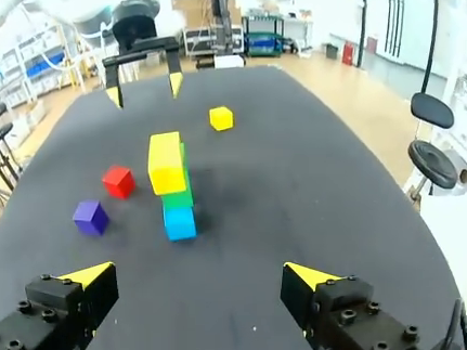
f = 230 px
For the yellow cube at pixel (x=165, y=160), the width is 3.1 centimeters.
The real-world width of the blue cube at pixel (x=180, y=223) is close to 3.0 centimeters.
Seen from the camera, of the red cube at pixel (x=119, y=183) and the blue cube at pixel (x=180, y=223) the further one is the red cube.
